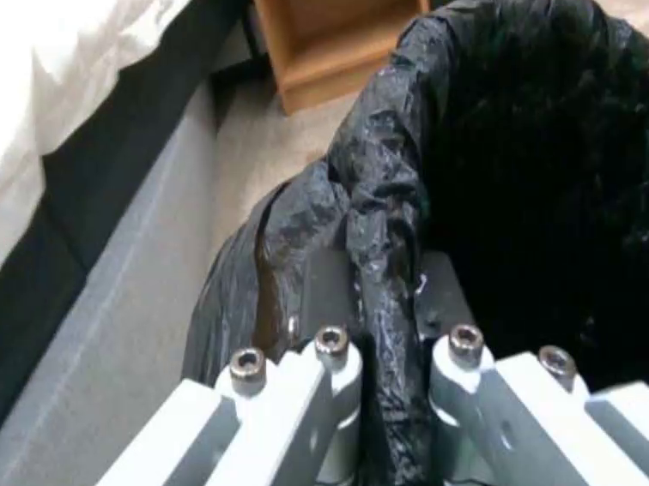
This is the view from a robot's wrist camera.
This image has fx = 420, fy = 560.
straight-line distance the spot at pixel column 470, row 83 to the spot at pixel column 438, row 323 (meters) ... 0.086
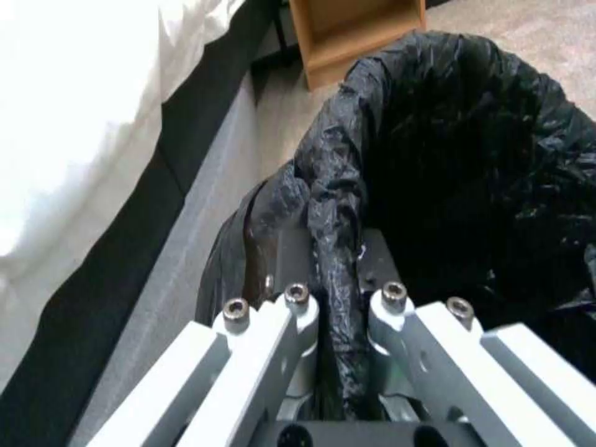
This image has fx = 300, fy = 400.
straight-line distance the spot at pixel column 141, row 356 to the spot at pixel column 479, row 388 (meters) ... 0.363
